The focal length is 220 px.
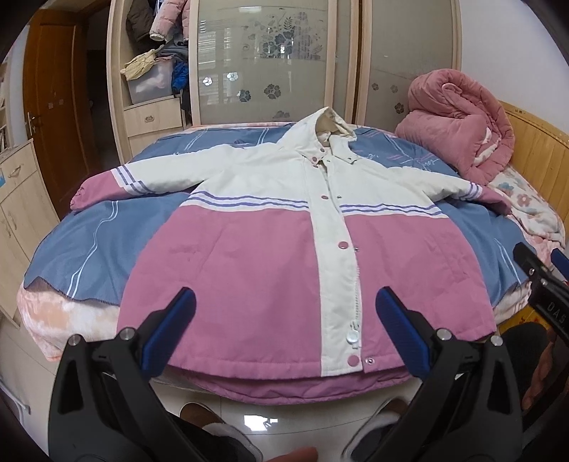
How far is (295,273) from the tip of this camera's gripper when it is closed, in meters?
0.138

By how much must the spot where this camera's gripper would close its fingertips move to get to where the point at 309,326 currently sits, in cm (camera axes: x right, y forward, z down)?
(2.8, 10.1, 8.0)

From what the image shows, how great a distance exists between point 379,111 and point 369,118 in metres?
0.091

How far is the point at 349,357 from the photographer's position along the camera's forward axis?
0.220m

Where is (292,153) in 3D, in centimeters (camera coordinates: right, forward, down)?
(2.2, 59.5, -20.4)

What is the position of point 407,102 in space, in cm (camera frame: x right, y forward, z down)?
(82.5, 112.7, -83.0)

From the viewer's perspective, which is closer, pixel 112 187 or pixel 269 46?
pixel 112 187

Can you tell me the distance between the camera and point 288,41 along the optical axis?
2.907 feet

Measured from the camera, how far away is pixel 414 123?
2.972 feet

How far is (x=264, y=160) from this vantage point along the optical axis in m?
0.539

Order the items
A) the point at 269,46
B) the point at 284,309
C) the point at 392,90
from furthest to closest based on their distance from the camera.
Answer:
the point at 392,90 > the point at 269,46 > the point at 284,309

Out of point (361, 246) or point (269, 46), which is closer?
point (361, 246)

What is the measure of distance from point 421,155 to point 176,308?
983 mm

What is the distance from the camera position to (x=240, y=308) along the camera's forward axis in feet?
0.744

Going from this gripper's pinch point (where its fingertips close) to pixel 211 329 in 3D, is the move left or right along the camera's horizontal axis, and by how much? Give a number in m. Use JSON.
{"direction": "left", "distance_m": 0.079}

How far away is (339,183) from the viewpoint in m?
0.500

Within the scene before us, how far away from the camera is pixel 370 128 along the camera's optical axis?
1.020 meters

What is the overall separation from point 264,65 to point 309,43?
11.35 inches

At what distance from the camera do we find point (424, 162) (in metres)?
0.736

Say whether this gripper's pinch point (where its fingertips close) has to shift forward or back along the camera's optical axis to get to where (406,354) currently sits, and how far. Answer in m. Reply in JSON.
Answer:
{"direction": "back", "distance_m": 0.060}

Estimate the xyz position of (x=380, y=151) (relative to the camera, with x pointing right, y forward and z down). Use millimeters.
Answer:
(391, 798, -306)

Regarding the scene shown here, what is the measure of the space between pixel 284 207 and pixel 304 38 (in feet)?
3.717

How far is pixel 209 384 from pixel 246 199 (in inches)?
12.24

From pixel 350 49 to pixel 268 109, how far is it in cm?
64.3

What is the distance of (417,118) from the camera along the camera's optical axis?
2.934ft

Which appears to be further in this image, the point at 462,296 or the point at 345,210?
the point at 345,210

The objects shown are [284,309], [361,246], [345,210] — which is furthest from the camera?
[345,210]
